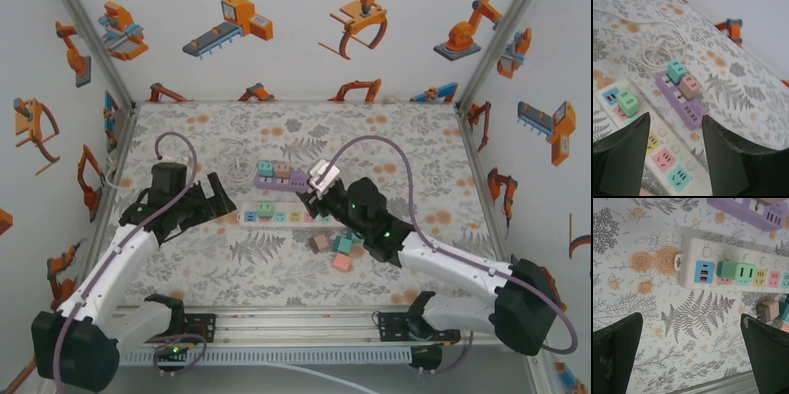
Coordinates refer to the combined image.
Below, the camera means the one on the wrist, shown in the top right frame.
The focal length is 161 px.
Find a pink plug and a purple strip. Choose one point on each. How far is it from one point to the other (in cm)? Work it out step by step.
Pink plug: pixel (689, 85), depth ≈ 34.1 cm
Purple strip: pixel (682, 104), depth ≈ 36.8 cm
Difference in the image plane ≈ 4.3 cm
Depth difference = 36.8 - 34.1 = 2.7 cm
Total distance = sqrt(difference in the image plane^2 + depth difference^2) = sqrt(4.3^2 + 2.7^2) = 5.1 cm
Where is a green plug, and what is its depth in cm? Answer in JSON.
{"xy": [628, 102], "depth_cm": 29.2}
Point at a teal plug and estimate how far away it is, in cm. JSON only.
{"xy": [677, 70], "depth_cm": 35.5}
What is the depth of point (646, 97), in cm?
39.0
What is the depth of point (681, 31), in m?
0.547
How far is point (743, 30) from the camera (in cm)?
57.3
